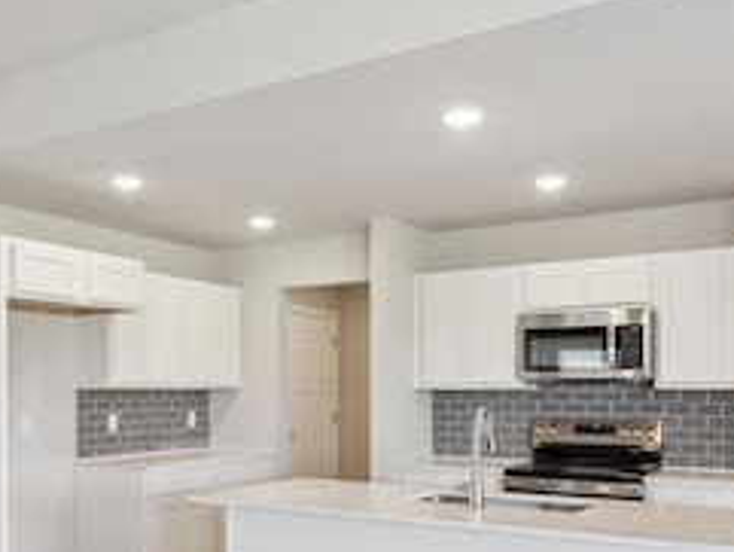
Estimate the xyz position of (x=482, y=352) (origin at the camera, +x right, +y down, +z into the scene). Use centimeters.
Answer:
(72, 52, 554)

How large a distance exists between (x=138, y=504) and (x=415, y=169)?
2.53m

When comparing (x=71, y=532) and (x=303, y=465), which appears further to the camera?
(x=303, y=465)

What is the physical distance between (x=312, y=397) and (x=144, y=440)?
1550 mm

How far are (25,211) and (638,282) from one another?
3.68 m

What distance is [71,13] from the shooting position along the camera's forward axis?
321 centimetres

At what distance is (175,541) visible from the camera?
5080 mm

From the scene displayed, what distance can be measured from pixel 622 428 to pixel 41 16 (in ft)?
13.1

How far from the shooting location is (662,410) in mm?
5316

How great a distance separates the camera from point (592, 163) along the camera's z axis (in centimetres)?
442

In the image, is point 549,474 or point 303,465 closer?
point 549,474

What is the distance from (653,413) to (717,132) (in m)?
2.03

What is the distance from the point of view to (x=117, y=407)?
5613mm

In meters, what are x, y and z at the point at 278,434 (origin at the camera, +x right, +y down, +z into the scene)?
(-0.67, 1.19, 6.16)

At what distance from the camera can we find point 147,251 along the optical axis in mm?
6137

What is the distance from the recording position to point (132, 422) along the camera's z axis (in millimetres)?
5740

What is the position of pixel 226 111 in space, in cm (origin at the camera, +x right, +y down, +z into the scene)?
(-55, -61, 335)

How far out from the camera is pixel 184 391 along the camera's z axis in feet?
20.5

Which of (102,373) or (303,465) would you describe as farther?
(303,465)

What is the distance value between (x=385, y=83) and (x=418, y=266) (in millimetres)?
3032

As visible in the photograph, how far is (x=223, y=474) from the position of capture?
18.4 feet
